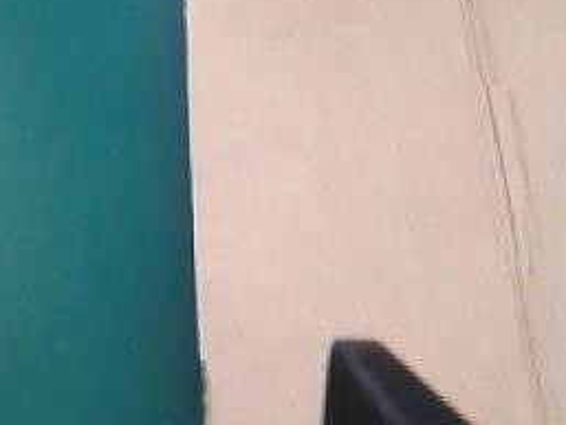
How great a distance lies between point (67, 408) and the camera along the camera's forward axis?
36.4cm

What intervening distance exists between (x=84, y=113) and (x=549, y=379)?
18.6cm

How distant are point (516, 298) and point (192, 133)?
0.12 m

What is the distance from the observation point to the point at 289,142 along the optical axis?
1.265ft

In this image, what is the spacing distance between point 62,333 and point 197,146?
0.08 metres

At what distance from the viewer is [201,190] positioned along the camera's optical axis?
379mm

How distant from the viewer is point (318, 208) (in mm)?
375

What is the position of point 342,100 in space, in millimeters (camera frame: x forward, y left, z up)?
(391, -21, 40)

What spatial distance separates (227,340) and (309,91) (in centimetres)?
9.6

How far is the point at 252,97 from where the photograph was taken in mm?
394

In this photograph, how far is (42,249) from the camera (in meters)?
0.39

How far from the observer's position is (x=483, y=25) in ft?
1.30

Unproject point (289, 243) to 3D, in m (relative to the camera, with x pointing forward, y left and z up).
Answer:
(0.370, -0.002, -0.010)

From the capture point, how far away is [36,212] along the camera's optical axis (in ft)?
1.29
